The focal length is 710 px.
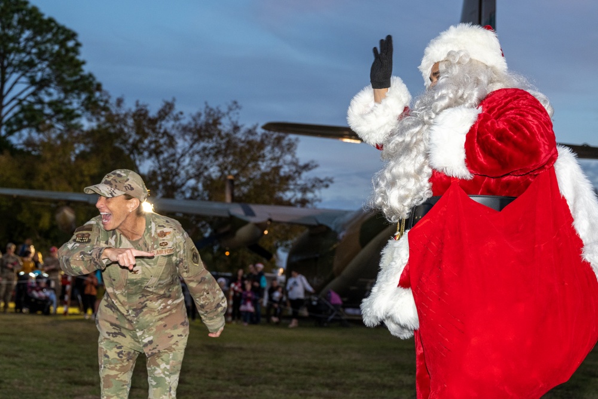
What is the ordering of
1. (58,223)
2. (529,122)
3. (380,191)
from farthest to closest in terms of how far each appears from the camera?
(58,223)
(380,191)
(529,122)

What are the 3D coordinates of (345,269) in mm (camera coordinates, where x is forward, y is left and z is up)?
(18422, -1220, -1819)

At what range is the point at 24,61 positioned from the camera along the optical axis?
4416cm

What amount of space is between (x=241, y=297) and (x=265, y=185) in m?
15.2

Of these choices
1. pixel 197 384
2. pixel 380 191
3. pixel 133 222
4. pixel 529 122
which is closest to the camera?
pixel 529 122

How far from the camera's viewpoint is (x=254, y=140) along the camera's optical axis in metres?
34.9

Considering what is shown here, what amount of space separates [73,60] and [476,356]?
46.1 meters

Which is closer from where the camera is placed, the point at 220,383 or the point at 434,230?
the point at 434,230

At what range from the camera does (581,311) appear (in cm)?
310

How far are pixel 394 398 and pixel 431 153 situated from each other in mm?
4940

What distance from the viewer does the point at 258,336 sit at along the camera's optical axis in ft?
48.9

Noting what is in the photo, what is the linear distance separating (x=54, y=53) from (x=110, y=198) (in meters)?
44.2

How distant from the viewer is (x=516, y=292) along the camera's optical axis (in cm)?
299

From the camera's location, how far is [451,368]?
9.83 feet

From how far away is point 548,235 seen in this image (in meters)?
3.14

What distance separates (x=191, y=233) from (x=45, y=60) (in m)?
20.1

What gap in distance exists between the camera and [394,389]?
8188 mm

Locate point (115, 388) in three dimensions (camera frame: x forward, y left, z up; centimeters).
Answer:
(434, 112, -116)

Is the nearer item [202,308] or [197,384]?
[202,308]

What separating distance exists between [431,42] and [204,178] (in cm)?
3107

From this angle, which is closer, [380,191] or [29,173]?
[380,191]

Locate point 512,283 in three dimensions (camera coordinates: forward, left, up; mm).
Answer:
(3004, -906, -355)

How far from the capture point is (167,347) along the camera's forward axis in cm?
446
